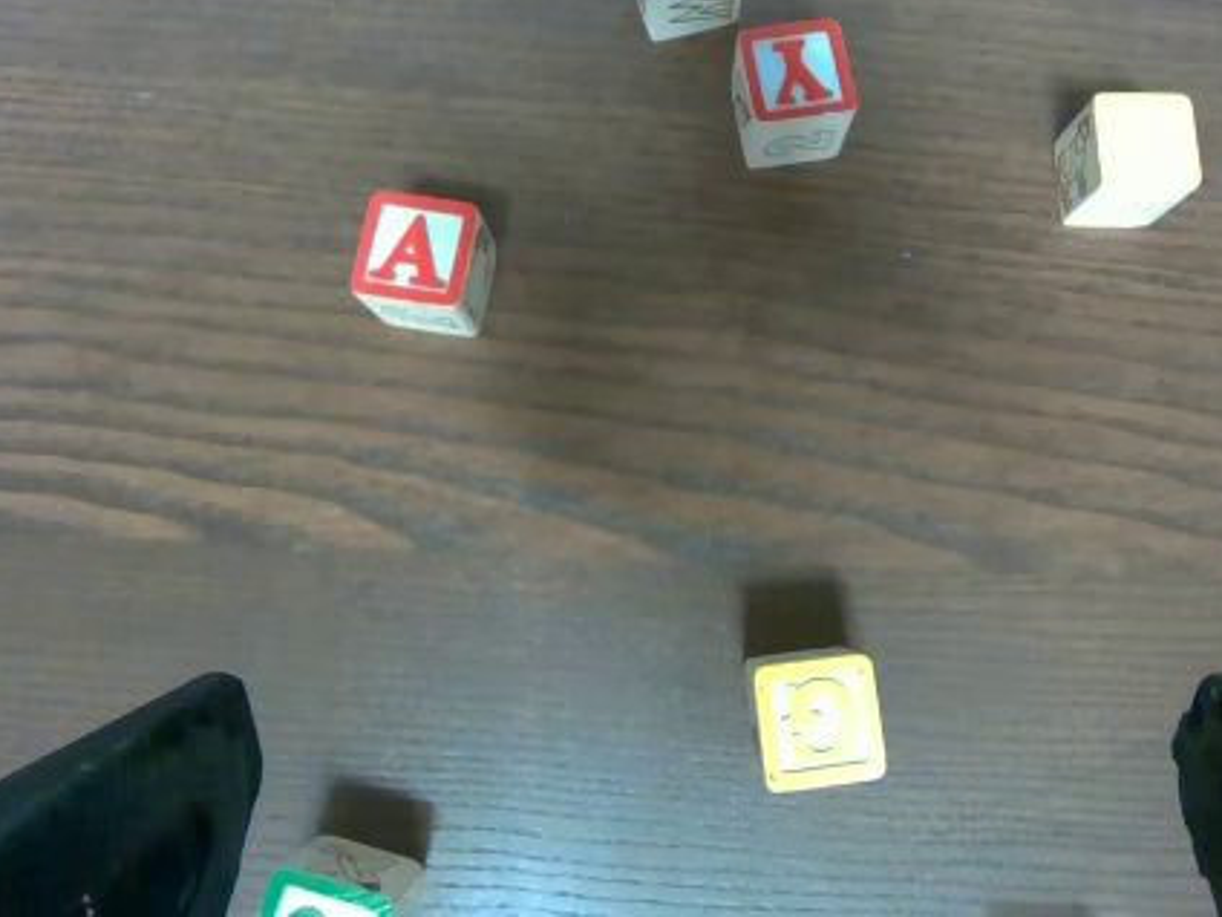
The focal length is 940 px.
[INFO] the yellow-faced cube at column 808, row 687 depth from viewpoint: 23.3 centimetres.
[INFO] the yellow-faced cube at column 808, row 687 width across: 2.9 centimetres.
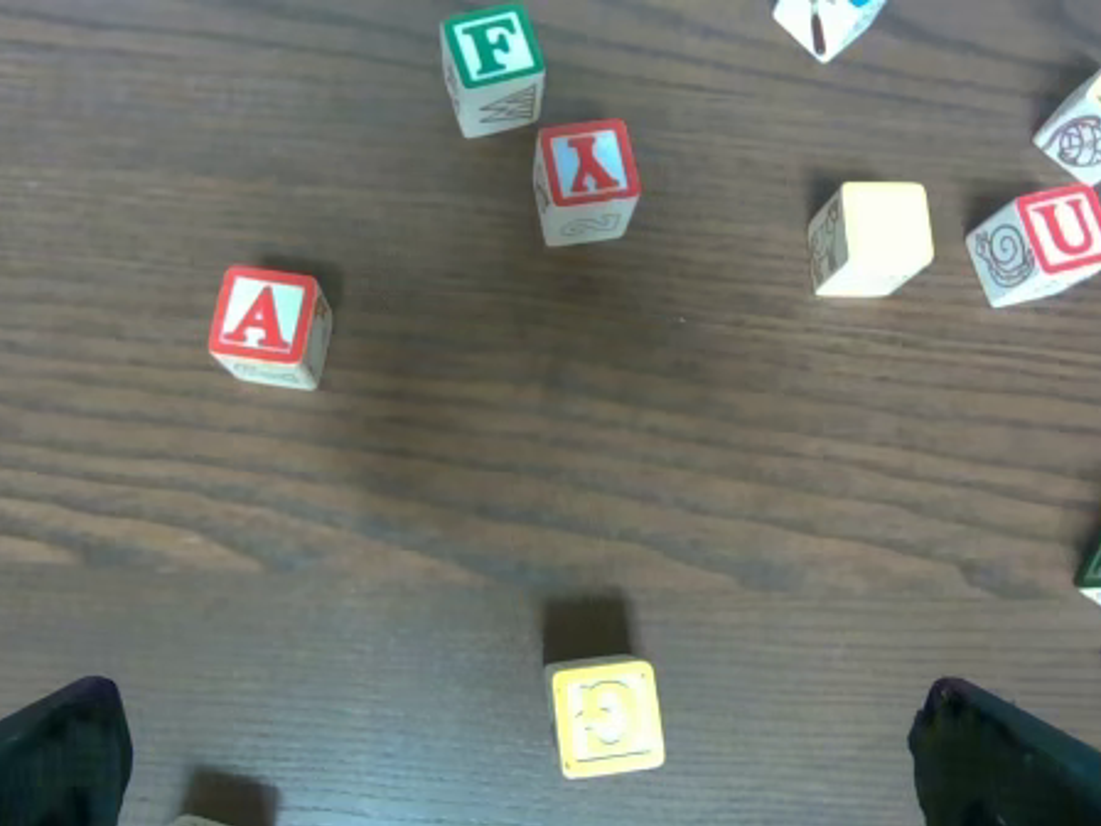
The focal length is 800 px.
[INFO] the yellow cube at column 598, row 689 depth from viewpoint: 23.3 centimetres.
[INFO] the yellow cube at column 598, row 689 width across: 2.9 centimetres.
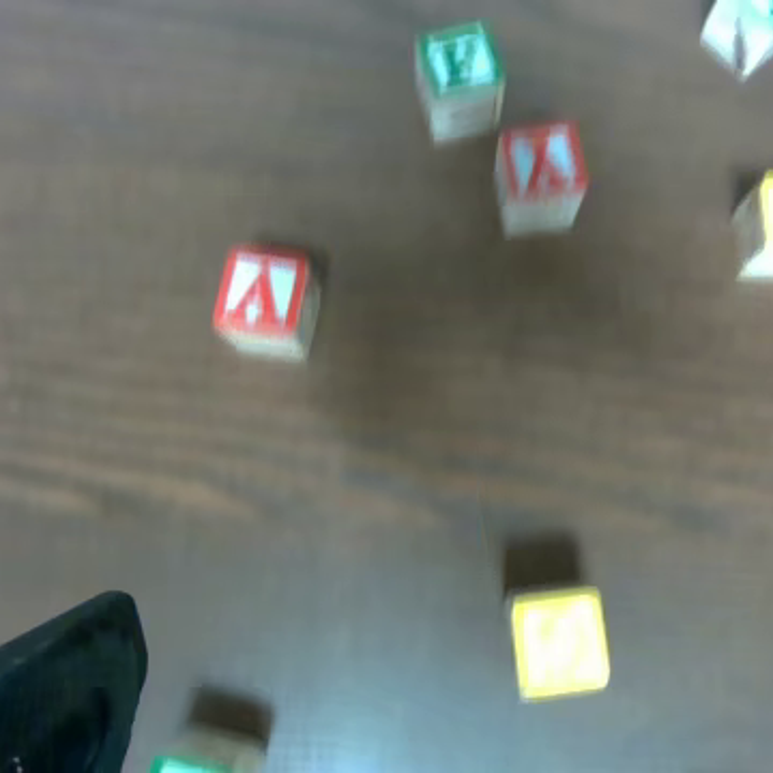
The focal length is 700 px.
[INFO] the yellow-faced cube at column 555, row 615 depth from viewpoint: 23.8 centimetres.
